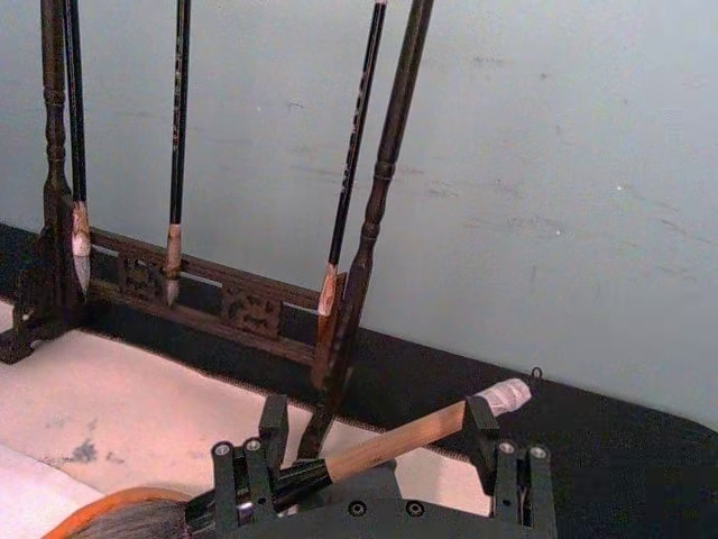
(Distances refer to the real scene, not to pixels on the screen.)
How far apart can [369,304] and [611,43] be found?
326 millimetres

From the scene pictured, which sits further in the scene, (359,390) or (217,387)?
(359,390)

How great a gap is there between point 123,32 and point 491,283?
0.460 meters

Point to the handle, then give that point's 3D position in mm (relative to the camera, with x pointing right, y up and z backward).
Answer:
(392, 445), at (18, -89, -224)

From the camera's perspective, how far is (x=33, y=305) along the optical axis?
35.7 centimetres

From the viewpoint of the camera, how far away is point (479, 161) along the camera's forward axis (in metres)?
0.413

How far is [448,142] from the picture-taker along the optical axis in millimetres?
414

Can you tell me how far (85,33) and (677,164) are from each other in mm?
591

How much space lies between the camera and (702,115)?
0.358m

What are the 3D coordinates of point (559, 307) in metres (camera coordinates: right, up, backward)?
(0.204, -0.037, -0.443)

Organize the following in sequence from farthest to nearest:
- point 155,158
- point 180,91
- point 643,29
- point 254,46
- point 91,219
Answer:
1. point 91,219
2. point 155,158
3. point 254,46
4. point 643,29
5. point 180,91

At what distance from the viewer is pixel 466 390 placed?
424mm

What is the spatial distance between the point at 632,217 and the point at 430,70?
22.6cm

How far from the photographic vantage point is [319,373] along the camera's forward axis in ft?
1.044

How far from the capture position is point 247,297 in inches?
13.05

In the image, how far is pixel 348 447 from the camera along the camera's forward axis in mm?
331

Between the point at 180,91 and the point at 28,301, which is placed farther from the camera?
the point at 28,301

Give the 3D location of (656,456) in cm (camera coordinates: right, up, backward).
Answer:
(26.2, -16.2, -38.1)
